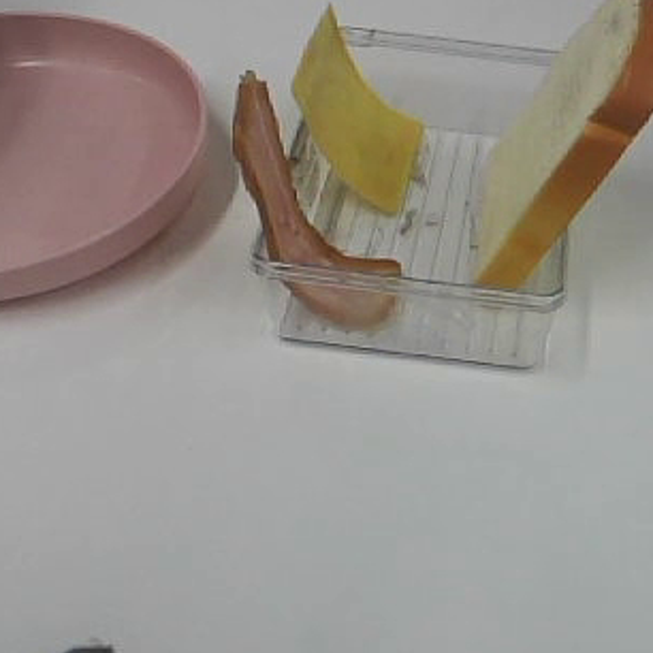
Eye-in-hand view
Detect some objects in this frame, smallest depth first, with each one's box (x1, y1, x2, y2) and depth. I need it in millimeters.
- brown sausage: [233, 70, 401, 329]; 434 mm
- yellow cheese slice: [292, 6, 425, 213]; 542 mm
- clear plastic basket: [252, 28, 568, 367]; 571 mm

